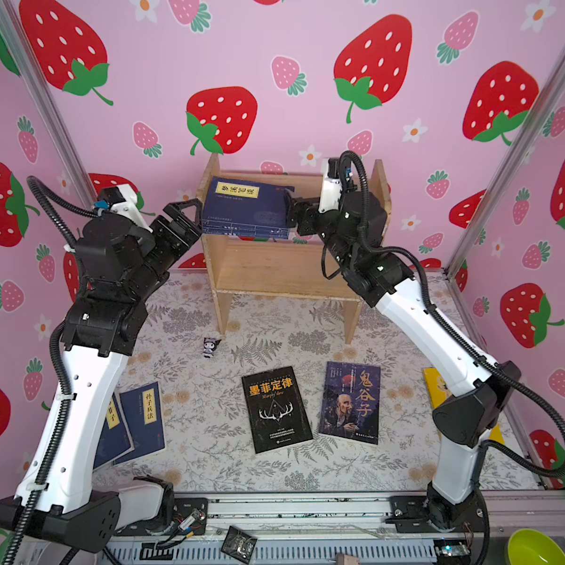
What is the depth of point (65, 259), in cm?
93.3
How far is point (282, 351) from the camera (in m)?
1.032
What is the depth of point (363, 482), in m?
0.799
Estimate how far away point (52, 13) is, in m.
0.717
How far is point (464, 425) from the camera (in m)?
0.491
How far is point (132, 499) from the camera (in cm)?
55.1
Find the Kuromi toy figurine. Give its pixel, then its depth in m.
(209, 345), 1.010 m
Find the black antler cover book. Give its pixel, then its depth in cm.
(277, 415), 88.6 cm
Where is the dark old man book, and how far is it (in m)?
(350, 406), 0.903 m
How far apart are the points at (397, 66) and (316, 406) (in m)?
0.853
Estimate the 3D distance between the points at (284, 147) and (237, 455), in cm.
81.9
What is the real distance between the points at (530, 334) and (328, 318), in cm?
53.5
